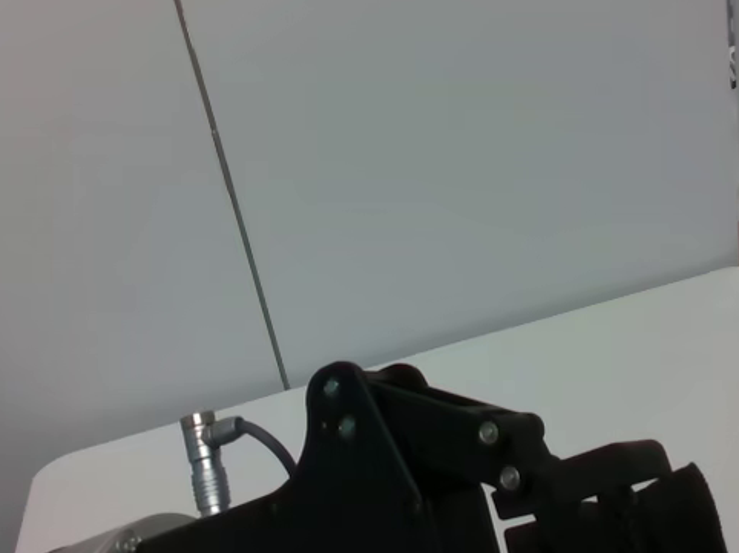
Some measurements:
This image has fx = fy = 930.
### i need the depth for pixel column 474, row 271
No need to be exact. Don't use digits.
Seventy-two centimetres

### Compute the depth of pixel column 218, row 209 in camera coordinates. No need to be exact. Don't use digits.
Sixty-six centimetres

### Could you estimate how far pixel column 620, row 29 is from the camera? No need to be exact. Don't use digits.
Sixty-seven centimetres

